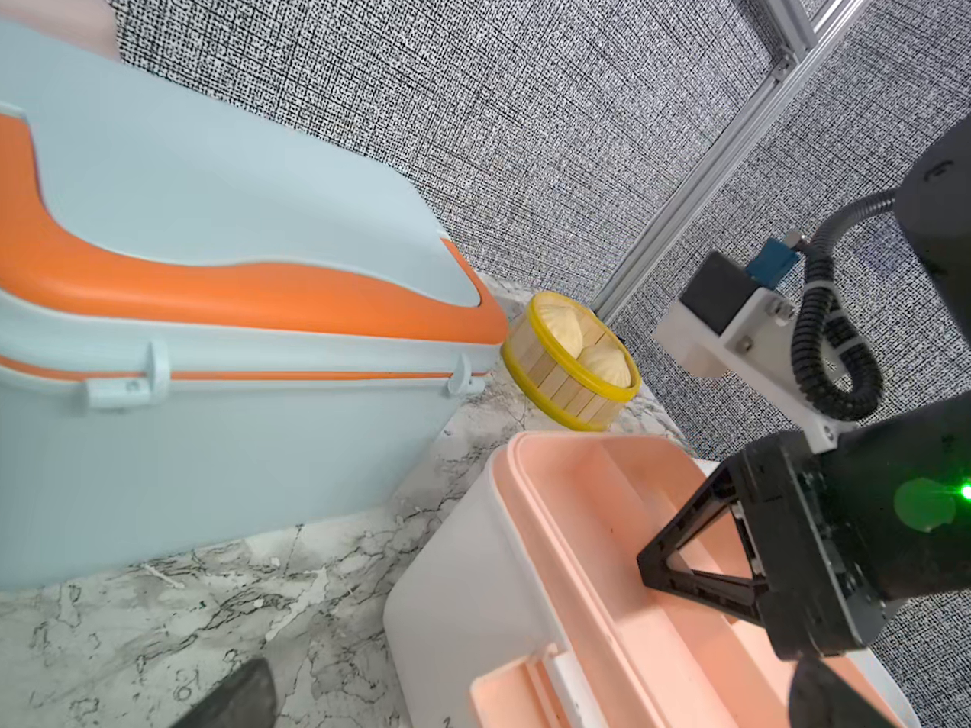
Test item: indicate whether the lid at (x=140, y=206) is located left or right of the gripper. Reply in plain English.
left
What is the up/down distance the TCP must travel in the tool frame to align with the lid at (x=140, y=206)? Reply in plain English.
Estimate: 6.4 cm up.
Tell me the distance from the viewpoint to the lid at (x=140, y=206). Reply in plain English.
About 16.5 cm from the camera.
